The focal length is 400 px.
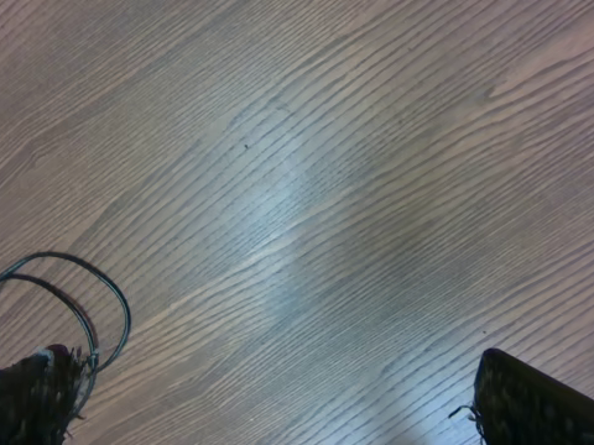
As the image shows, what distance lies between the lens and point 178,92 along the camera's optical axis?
1.273ft

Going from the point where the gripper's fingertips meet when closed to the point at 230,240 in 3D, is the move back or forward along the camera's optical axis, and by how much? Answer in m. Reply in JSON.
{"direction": "forward", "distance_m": 0.299}

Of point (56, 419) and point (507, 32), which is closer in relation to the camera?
point (56, 419)

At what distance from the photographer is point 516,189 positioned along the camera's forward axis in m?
0.377

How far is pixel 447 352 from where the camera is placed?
39.0cm

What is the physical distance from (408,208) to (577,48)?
20.5cm

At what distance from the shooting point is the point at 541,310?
1.256ft

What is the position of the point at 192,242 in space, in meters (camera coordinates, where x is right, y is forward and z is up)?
(-0.104, 0.396, -0.020)

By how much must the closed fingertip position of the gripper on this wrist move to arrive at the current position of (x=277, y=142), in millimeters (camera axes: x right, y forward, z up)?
(-15, 291, 111)

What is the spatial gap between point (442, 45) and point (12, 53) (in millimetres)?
425

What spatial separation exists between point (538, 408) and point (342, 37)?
0.366 metres

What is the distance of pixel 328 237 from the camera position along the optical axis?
38.9 cm

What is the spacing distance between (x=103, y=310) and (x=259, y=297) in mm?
164

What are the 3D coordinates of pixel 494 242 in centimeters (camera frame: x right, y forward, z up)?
(18.4, 38.1, -1.9)

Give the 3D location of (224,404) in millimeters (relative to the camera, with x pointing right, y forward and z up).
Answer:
(-74, 405, -186)

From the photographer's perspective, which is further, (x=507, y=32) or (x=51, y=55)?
(x=51, y=55)

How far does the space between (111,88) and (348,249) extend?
0.283m

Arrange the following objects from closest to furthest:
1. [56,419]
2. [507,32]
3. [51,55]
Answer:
[56,419] < [507,32] < [51,55]

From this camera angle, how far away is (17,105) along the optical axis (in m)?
0.398

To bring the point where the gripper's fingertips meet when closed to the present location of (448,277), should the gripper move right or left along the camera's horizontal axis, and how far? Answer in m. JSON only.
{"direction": "right", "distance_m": 0.147}

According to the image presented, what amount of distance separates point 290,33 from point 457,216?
0.234 m

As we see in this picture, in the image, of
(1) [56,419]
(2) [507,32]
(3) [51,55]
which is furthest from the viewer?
(3) [51,55]

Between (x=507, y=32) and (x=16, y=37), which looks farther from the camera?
(x=16, y=37)

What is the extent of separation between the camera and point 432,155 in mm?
379

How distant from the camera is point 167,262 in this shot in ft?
1.309

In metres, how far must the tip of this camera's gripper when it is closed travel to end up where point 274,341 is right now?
0.315

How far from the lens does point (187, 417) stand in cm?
40.8
